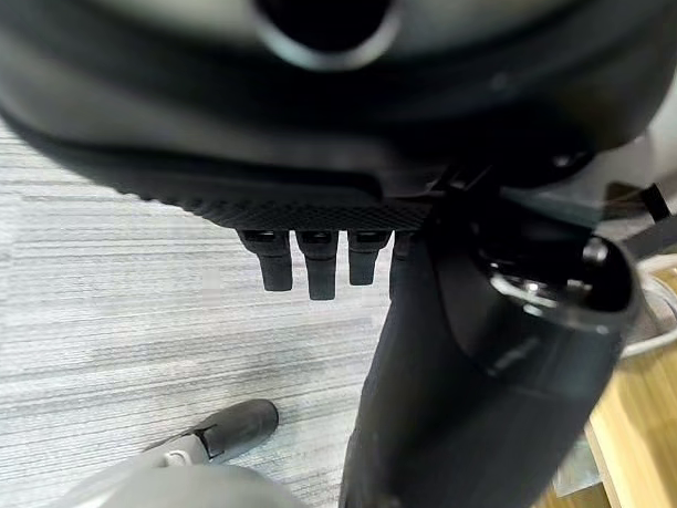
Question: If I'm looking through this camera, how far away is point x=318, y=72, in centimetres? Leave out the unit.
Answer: 4.7

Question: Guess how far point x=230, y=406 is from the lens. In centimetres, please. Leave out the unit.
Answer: 50.9

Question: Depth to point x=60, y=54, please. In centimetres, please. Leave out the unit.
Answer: 4.7

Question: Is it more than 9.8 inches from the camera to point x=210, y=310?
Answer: Yes

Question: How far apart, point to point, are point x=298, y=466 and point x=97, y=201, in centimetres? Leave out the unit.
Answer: 54.6

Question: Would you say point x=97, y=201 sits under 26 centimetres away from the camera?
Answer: No

